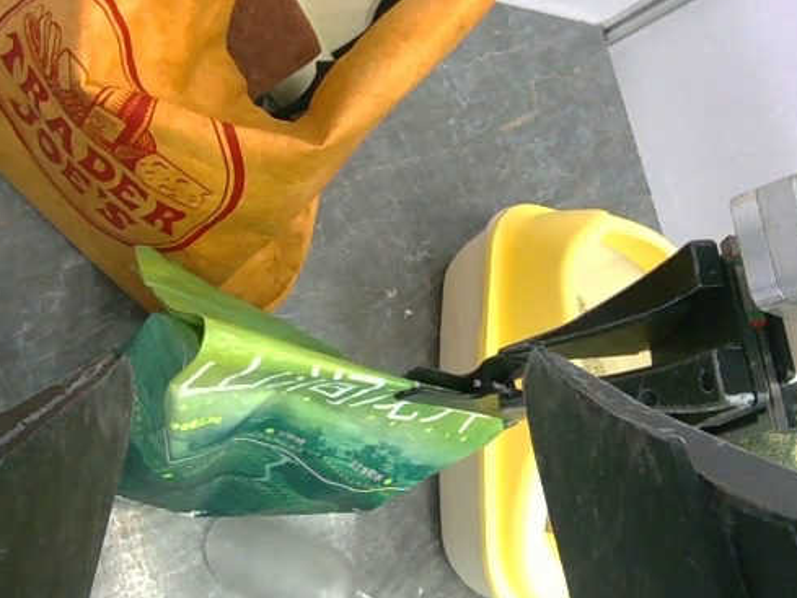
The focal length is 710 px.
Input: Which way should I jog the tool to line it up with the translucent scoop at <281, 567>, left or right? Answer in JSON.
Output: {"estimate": "left"}
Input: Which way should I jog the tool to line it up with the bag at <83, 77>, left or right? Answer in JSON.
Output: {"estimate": "left"}
